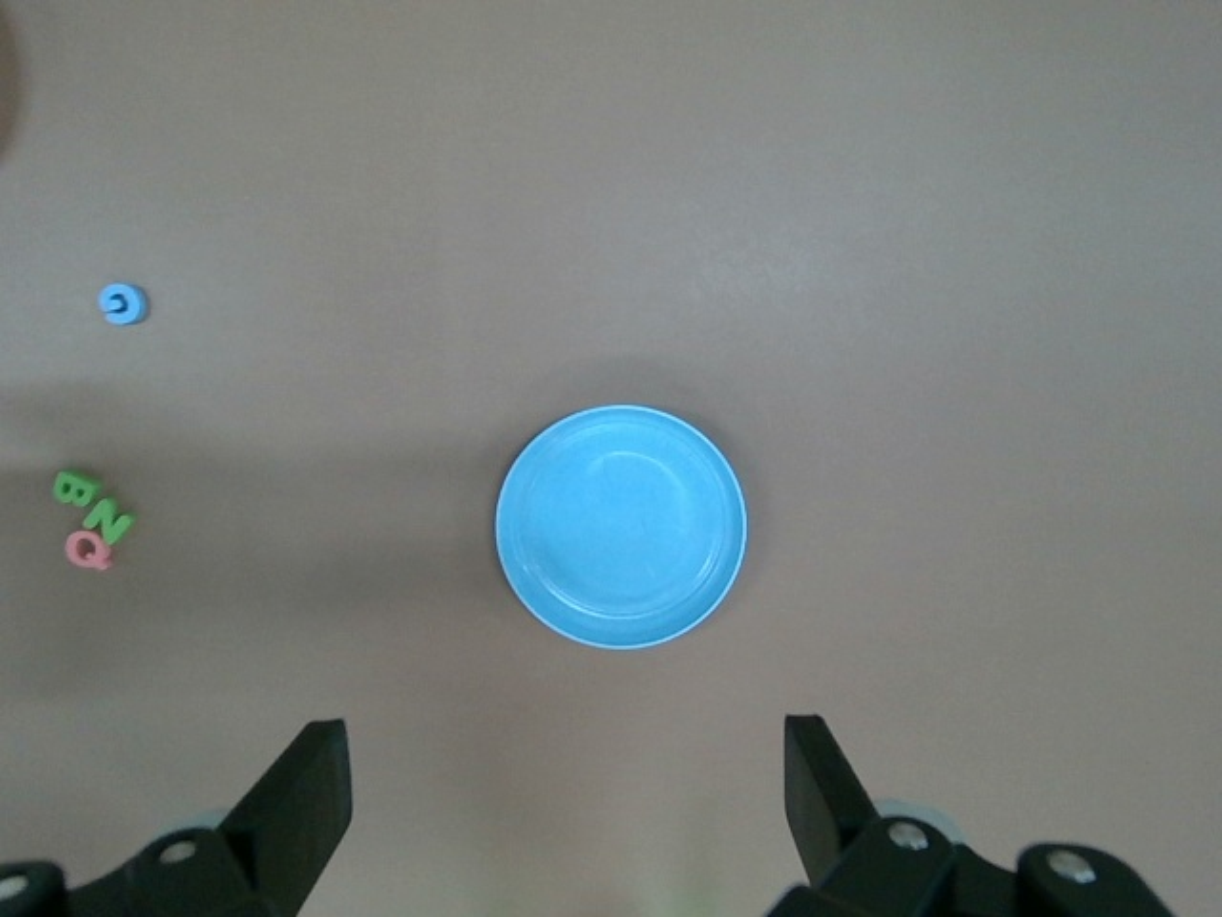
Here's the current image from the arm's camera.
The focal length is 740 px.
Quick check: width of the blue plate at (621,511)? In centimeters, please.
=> Probably around 19.7 cm.
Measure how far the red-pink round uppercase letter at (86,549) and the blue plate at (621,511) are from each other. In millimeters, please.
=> Estimated: 453 mm.
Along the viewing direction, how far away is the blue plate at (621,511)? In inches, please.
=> Maybe 23.8 in.
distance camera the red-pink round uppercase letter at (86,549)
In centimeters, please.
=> It's about 61.9 cm away.
